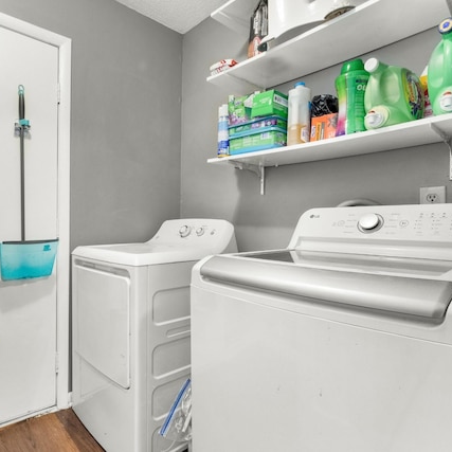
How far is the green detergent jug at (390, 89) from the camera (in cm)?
113.7
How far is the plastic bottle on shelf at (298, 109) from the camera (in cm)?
149.1
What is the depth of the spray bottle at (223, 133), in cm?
178.0
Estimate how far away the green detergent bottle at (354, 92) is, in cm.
124.6
